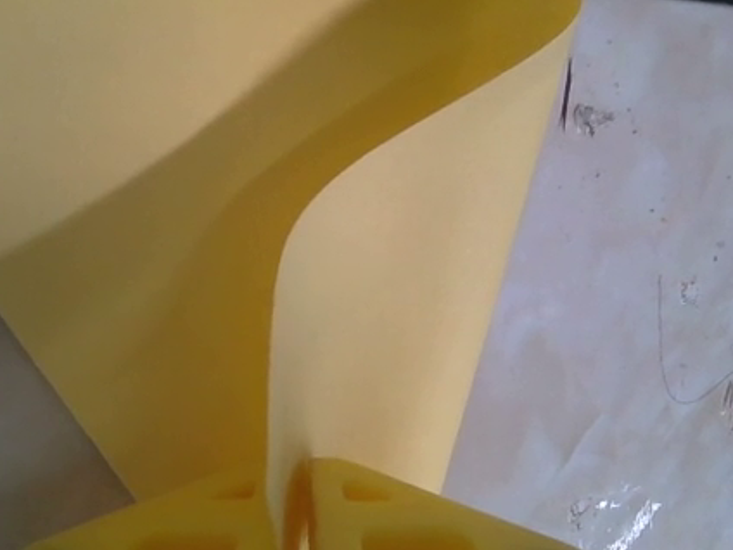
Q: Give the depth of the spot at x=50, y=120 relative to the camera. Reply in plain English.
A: The photo places the spot at x=50, y=120 at a depth of 7.5 centimeters.
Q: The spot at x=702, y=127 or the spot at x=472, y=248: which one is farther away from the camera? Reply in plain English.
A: From the camera's viewpoint, the farther of the spot at x=702, y=127 and the spot at x=472, y=248 is the spot at x=702, y=127.
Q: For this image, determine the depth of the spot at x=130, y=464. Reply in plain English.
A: The depth of the spot at x=130, y=464 is 8.8 centimeters.
